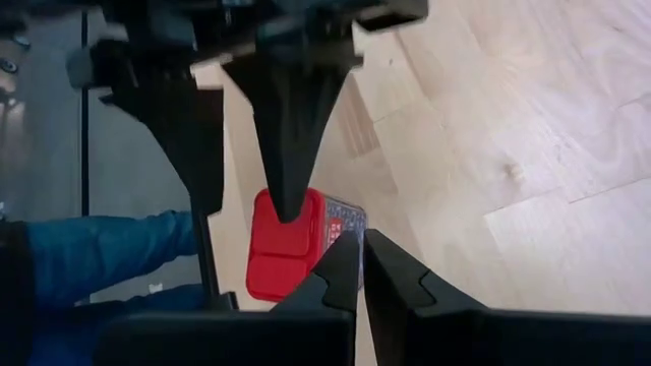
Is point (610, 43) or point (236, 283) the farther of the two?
point (236, 283)

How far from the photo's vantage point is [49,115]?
229.7cm

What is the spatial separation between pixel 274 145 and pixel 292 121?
0.041 feet

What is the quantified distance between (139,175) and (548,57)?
185.0 cm

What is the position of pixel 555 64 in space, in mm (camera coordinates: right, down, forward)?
(151, -79, 215)

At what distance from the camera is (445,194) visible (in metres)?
0.23

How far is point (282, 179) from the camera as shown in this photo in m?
0.14

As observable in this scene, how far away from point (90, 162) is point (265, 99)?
2290 mm

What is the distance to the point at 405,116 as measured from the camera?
25.5cm

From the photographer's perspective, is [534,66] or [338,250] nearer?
[338,250]

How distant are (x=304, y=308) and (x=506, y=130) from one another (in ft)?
0.70

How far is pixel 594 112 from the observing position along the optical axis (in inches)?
7.91

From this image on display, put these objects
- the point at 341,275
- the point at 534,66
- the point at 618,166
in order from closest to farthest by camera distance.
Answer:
the point at 341,275
the point at 618,166
the point at 534,66

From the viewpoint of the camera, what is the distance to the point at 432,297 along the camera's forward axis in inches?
2.45

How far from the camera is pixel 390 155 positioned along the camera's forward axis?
0.25 metres

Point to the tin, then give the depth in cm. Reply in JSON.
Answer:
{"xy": [286, 244], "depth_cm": 18.4}

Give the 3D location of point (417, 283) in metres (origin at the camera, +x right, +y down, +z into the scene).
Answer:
(0.019, 0.020, 0.068)

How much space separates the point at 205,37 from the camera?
0.14 meters
